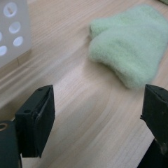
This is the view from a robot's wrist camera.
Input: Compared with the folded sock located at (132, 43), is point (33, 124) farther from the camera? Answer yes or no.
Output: No.
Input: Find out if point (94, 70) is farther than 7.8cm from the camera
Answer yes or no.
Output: Yes.
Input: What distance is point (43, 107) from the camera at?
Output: The depth is 7.8cm.
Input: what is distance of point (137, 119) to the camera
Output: Maybe 13.7cm.
